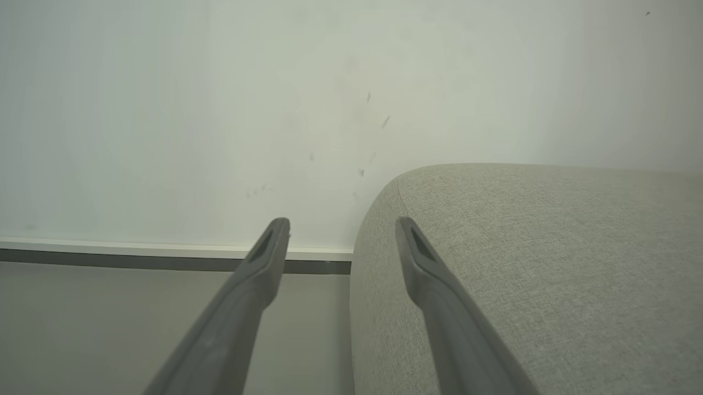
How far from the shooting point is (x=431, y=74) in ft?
1.298

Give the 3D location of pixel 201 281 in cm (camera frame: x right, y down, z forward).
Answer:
(-31.0, 13.4, 54.7)

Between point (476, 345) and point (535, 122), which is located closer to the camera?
point (476, 345)

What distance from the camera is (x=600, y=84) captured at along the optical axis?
40.8cm

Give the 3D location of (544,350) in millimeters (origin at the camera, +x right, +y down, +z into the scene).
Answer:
(93, 66, 129)

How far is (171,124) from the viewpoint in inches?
16.47

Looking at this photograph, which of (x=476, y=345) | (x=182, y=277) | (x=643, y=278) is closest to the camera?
(x=476, y=345)

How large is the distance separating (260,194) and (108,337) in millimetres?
351

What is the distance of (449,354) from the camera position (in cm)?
6.4

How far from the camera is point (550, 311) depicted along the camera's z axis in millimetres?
142

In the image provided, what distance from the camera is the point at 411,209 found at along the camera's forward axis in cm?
25.5

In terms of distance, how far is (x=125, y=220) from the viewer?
0.505 m

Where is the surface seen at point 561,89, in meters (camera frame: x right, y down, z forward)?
(0.323, -0.198, 0.411)

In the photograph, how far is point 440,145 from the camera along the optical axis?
45.1 centimetres

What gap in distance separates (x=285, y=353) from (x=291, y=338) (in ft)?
0.092

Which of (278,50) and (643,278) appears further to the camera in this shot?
(278,50)

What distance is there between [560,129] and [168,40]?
24.18 inches

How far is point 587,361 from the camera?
120 mm

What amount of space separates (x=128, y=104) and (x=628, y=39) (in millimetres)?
755

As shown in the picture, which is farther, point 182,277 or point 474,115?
point 182,277

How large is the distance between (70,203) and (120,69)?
0.289m

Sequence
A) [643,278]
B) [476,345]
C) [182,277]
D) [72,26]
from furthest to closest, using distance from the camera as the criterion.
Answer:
1. [182,277]
2. [72,26]
3. [643,278]
4. [476,345]

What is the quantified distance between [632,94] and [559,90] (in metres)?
0.131
